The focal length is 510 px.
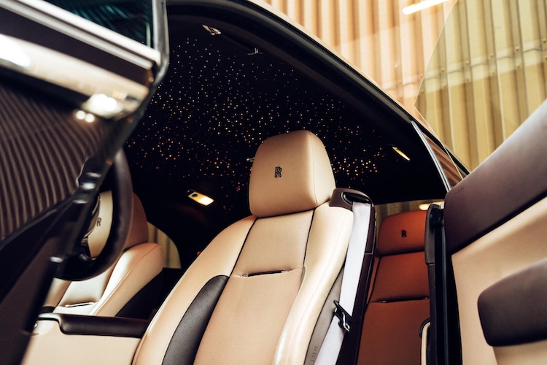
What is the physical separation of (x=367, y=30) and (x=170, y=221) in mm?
1834

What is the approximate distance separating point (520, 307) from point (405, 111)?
3.32 ft

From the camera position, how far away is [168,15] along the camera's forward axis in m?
1.17

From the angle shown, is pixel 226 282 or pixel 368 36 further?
pixel 368 36

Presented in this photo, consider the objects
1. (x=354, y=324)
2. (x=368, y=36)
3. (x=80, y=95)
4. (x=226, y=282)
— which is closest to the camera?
(x=80, y=95)

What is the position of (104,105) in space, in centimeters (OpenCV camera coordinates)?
(-20, -9, 59)

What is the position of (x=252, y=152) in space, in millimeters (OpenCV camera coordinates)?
(-94, -133, 2283)

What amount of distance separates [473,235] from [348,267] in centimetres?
60

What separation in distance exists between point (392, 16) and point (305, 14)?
2.27ft

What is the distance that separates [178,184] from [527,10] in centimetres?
182

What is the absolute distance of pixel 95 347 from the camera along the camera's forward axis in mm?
1582

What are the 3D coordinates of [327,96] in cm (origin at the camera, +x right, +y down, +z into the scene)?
(19, -30, 177)

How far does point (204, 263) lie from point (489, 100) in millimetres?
1115

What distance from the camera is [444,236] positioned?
50.3 inches

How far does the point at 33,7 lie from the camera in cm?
55

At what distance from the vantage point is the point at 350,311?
150 centimetres

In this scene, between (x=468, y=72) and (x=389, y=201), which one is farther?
(x=389, y=201)

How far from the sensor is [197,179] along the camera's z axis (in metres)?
2.56

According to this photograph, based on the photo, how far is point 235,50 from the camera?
155 centimetres

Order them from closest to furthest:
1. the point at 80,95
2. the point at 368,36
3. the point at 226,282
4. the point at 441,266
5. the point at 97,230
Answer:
the point at 80,95 < the point at 441,266 < the point at 226,282 < the point at 97,230 < the point at 368,36

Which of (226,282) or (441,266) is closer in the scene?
(441,266)

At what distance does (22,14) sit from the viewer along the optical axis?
54cm

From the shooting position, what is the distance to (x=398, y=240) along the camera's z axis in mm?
2490
